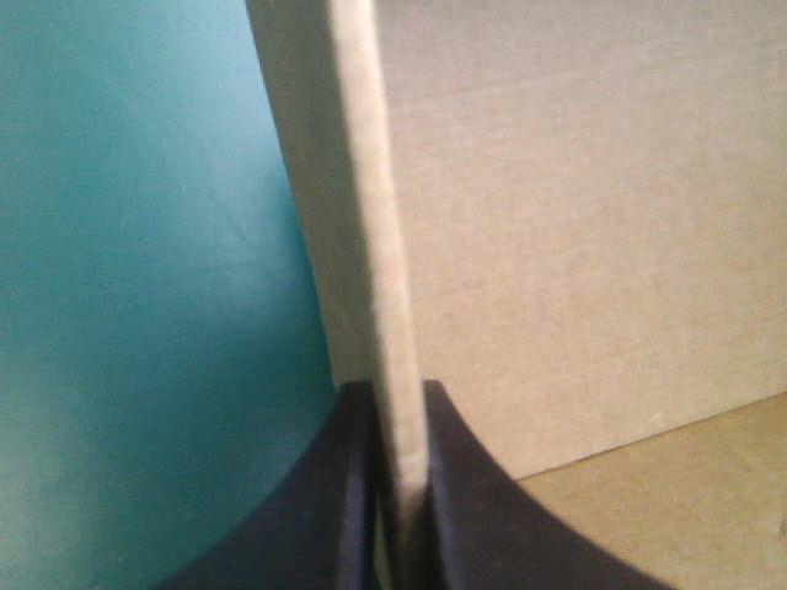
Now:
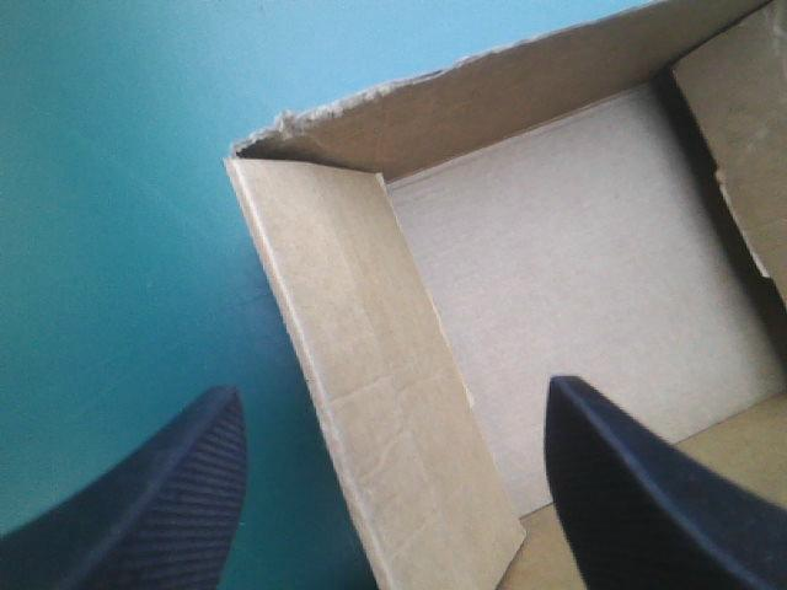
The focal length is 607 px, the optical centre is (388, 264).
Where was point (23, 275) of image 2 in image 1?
out of view
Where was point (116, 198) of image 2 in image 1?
[73, 116]
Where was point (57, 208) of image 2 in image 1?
out of view
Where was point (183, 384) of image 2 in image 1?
[125, 350]
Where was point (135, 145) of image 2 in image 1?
[106, 57]
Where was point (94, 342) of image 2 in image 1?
[22, 284]
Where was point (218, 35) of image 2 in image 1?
out of view
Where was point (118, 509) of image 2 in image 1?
on the gripper
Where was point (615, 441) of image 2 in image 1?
on the gripper
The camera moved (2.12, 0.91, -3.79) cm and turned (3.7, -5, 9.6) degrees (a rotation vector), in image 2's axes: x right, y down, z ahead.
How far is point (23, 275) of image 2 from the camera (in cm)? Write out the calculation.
Match in image 1: out of view, so can't triangulate
Depth by eye ≈ 29.1 cm
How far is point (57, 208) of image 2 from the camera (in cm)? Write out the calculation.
Match in image 1: out of view, so can't triangulate
Depth by eye ≈ 29.6 cm
